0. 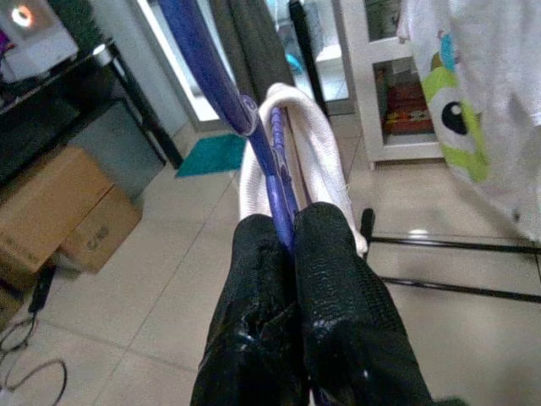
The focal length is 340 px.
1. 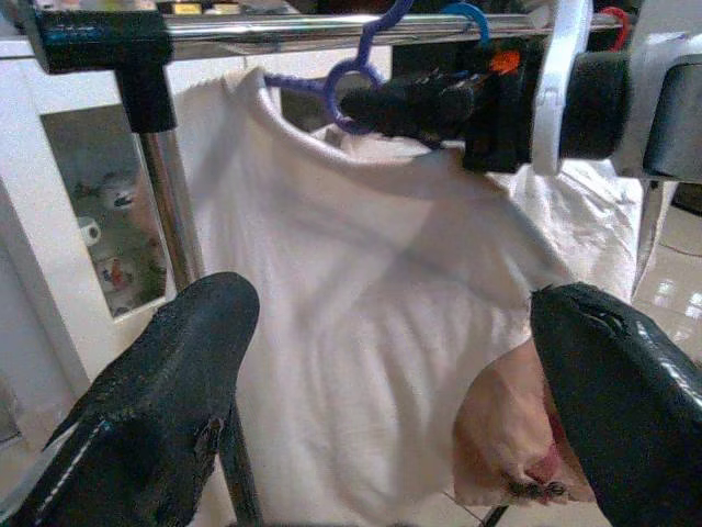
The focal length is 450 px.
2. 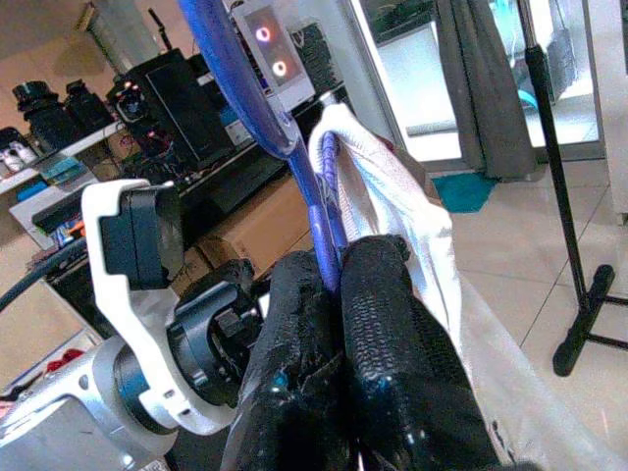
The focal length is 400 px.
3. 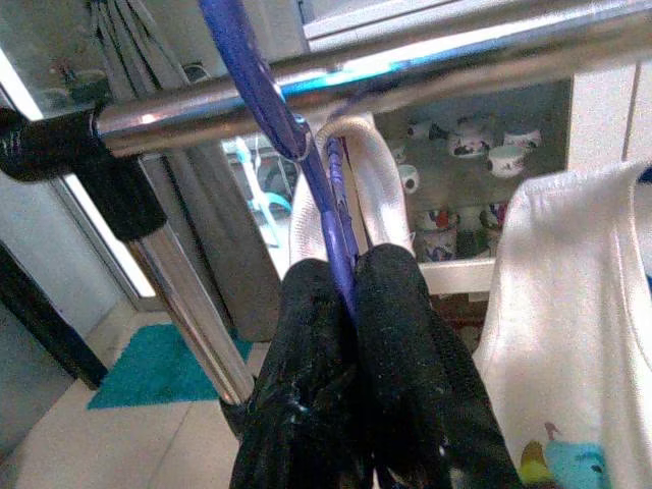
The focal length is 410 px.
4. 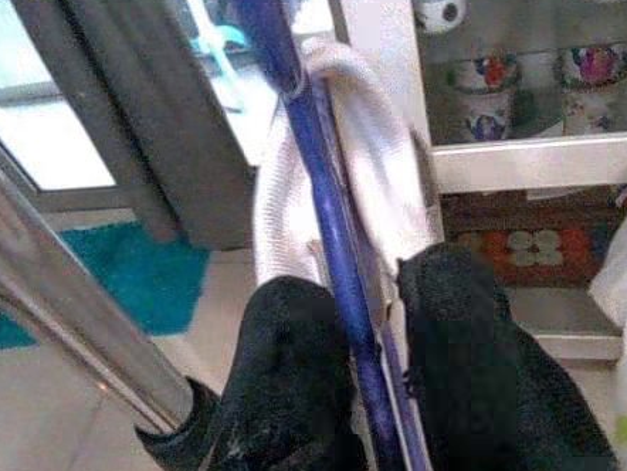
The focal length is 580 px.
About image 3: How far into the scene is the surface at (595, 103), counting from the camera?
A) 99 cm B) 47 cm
B
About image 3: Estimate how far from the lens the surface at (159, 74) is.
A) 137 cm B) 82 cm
B
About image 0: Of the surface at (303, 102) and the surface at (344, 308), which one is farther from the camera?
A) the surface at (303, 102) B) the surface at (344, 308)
A
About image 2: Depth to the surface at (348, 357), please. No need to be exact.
6 cm
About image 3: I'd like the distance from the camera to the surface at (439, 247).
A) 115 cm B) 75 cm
B
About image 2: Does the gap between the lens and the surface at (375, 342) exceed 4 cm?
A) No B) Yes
B
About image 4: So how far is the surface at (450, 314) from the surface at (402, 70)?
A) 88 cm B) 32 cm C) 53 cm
C
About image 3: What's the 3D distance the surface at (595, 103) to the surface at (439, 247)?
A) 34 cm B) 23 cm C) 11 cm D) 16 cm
A
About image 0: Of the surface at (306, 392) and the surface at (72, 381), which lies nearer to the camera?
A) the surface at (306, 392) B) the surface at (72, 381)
A
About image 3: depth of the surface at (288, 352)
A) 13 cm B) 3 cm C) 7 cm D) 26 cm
C
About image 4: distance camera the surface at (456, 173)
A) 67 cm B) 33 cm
A
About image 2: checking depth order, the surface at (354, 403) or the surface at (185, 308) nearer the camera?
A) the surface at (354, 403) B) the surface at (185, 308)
A
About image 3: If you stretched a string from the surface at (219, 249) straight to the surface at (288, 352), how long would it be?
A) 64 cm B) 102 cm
B
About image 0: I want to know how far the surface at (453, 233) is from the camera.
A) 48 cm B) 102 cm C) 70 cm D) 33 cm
B
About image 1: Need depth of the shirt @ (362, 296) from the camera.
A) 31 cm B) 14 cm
A
